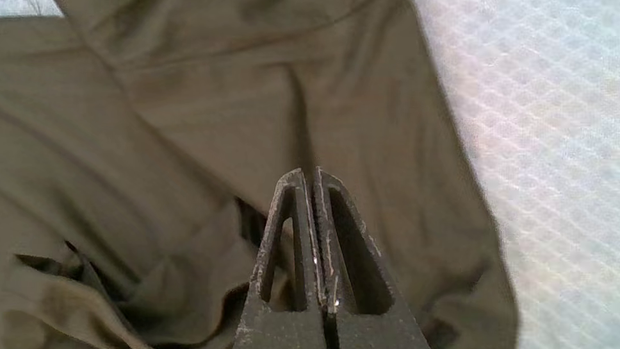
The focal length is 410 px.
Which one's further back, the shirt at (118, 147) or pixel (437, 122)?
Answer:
Looks like the shirt at (118, 147).
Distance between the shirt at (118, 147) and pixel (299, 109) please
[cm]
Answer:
Roughly 10.8 cm.
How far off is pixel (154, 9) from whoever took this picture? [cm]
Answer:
Estimated at 19.1 cm.
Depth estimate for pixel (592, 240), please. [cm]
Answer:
18.6 cm, roughly.
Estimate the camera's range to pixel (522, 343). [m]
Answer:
It's 0.193 m away.
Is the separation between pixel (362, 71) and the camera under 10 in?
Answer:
Yes.
